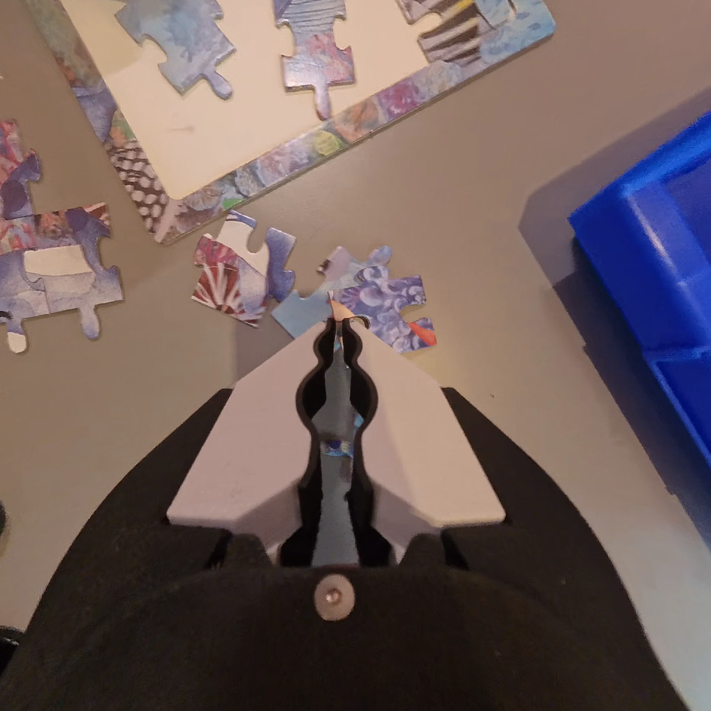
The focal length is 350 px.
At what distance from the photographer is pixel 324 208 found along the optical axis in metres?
0.166

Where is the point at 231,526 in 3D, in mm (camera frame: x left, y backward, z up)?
(22, -61, -31)

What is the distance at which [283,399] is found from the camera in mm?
90

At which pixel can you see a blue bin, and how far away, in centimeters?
(680, 299), 12.2 centimeters

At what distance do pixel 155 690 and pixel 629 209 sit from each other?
0.165 meters

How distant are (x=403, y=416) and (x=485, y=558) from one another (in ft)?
0.114

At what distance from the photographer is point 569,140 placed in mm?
173

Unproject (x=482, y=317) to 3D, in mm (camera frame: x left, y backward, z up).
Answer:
(-59, -169, 18)

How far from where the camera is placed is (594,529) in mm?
170

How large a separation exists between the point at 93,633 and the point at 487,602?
55mm

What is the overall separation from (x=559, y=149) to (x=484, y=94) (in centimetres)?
4.5

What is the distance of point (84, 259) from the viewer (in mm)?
158

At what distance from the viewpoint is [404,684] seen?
0.042 m

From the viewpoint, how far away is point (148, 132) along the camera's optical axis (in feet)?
0.530

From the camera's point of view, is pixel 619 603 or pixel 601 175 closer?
pixel 619 603

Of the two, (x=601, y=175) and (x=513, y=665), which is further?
(x=601, y=175)

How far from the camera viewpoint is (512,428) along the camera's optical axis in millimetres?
169

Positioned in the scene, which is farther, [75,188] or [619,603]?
[75,188]
